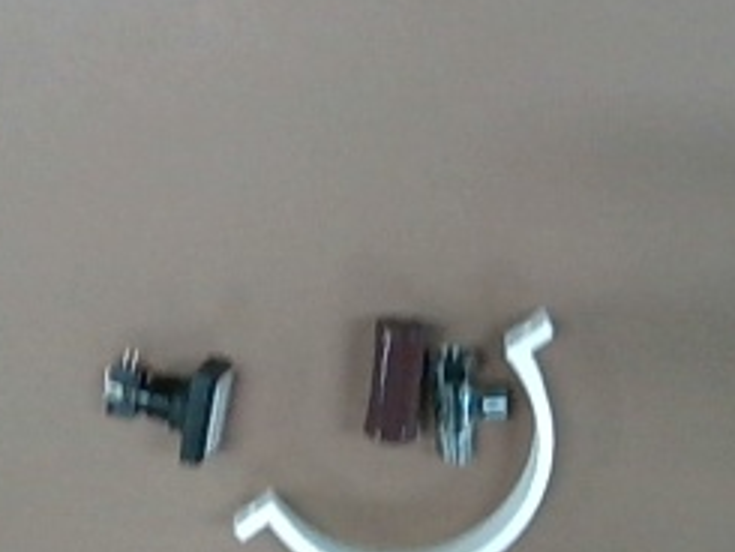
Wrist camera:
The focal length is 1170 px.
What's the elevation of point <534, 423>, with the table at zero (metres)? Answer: ~0.020 m.
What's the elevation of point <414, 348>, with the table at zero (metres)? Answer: ~0.023 m.
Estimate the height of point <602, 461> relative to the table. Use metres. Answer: ~0.000 m.
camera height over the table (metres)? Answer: ~0.587 m.
